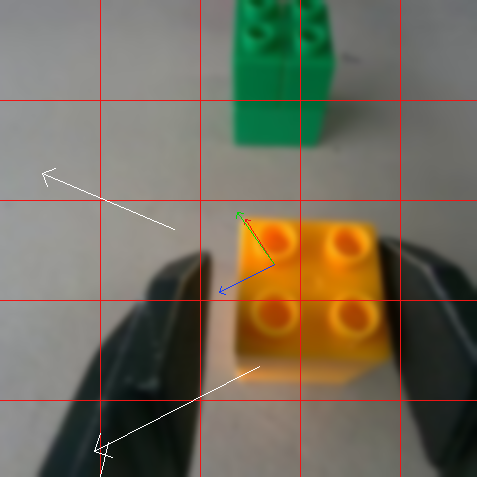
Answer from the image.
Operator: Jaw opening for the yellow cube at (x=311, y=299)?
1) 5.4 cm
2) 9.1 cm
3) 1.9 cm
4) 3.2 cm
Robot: 4
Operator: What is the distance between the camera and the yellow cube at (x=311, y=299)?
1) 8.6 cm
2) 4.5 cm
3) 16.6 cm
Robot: 1
